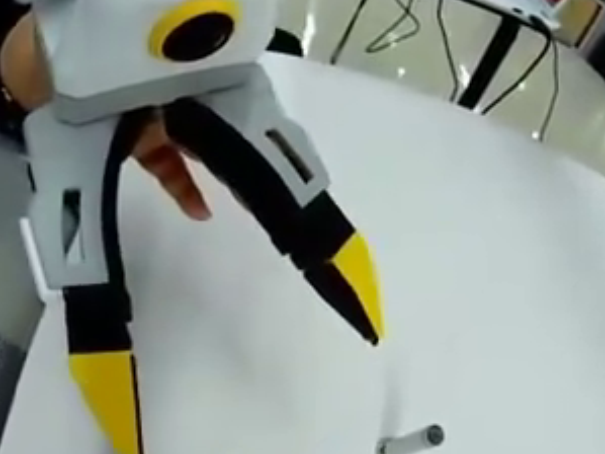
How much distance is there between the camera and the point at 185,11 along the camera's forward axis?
98mm

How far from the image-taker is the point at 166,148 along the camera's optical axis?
0.207m

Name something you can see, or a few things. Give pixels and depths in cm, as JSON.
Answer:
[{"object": "pin", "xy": [411, 440], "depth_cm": 20.0}]

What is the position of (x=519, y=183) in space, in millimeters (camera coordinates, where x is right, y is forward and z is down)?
(242, 437, -58)

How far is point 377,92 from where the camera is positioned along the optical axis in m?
0.462

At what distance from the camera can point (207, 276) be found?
27.4 cm

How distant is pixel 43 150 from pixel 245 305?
6.77 inches

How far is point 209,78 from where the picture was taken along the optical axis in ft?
0.460

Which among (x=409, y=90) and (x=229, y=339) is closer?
(x=229, y=339)

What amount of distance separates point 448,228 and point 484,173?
0.111 meters

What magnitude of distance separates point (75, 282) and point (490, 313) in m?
0.301

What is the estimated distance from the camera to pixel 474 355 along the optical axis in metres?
0.289

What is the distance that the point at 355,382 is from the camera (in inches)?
10.04

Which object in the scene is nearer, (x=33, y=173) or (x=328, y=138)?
(x=33, y=173)

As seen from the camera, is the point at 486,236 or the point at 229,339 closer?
the point at 229,339

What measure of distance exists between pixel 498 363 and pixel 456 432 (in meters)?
0.070

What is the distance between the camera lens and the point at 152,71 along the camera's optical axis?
0.116 meters

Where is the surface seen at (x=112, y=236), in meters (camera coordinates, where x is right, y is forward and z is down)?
(-0.064, 0.137, 0.002)
